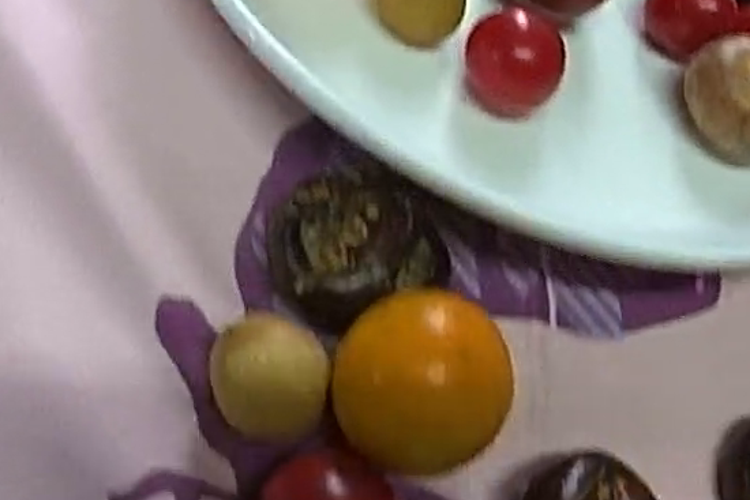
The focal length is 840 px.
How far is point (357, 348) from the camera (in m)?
0.173
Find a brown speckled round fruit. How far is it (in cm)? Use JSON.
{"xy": [743, 97], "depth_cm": 22.3}
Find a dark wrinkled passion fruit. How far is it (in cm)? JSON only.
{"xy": [357, 241], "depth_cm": 19.2}
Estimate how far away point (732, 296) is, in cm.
23.6
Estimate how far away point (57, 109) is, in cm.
20.8
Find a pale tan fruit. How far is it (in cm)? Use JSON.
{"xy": [272, 378], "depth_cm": 17.6}
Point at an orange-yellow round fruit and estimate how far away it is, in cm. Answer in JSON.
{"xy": [422, 382], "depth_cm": 16.8}
